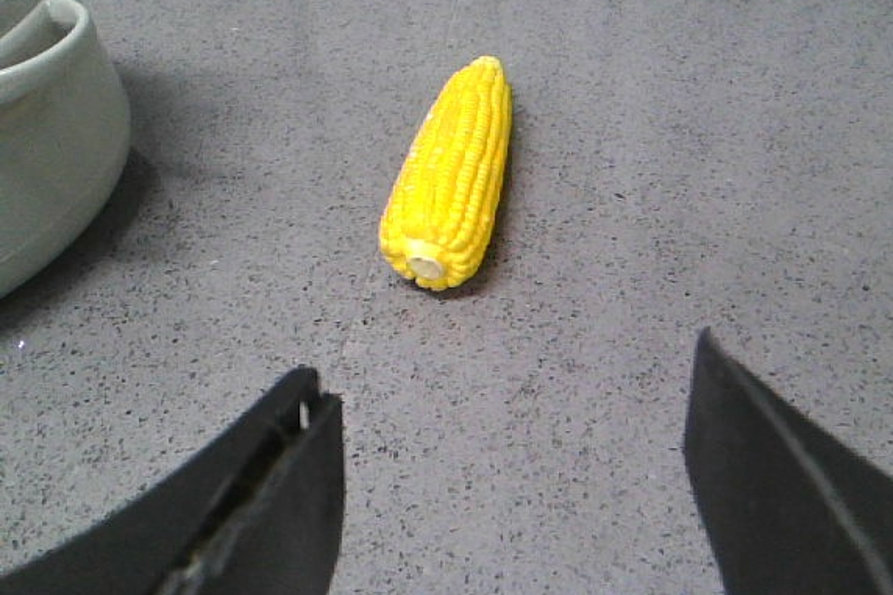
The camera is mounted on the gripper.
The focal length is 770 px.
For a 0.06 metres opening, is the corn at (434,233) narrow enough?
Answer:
yes
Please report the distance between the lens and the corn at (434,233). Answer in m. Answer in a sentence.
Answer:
The camera is 0.344 metres from the corn at (434,233).
